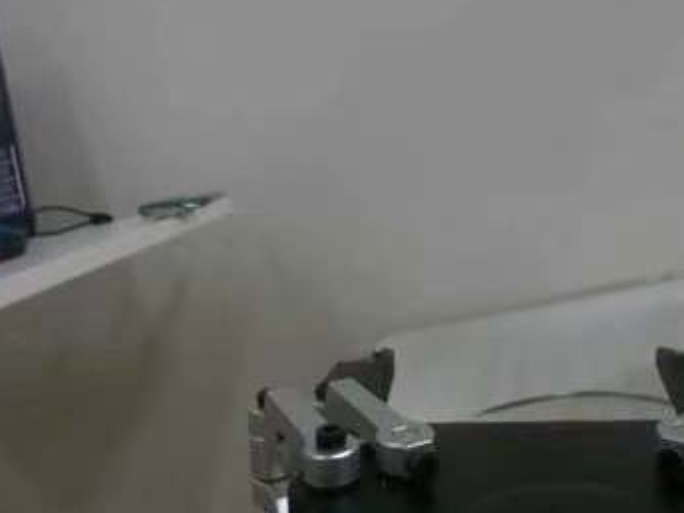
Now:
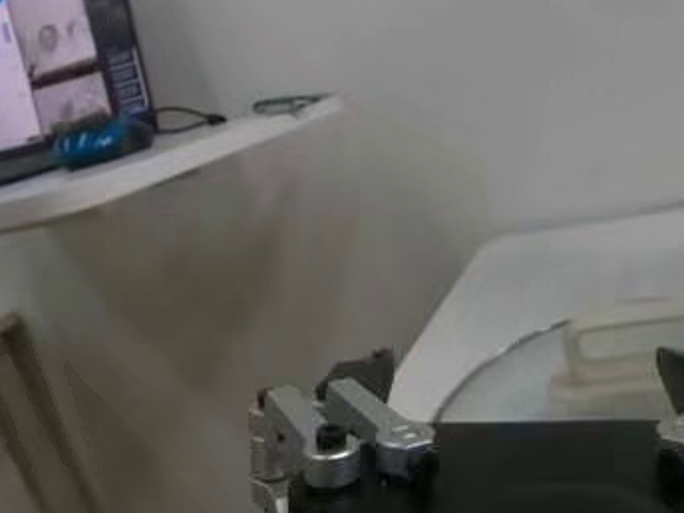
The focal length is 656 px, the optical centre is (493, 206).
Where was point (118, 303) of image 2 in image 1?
out of view
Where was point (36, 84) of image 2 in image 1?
out of view
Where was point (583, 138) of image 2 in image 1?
[477, 233]
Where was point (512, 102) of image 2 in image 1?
[407, 199]
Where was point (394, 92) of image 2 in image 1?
[291, 189]
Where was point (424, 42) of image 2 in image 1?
[321, 141]
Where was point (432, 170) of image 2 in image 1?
[329, 265]
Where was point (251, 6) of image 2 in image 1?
[143, 104]
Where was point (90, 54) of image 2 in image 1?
out of view
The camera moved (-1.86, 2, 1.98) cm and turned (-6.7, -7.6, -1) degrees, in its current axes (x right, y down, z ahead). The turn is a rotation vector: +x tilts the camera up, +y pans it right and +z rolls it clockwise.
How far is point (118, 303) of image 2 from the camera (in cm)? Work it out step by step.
Match in image 1: out of view, so can't triangulate
Estimated depth ~ 100.7 cm
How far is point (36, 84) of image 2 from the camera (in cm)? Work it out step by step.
Match in image 1: out of view, so can't triangulate
Estimated depth ~ 79.7 cm
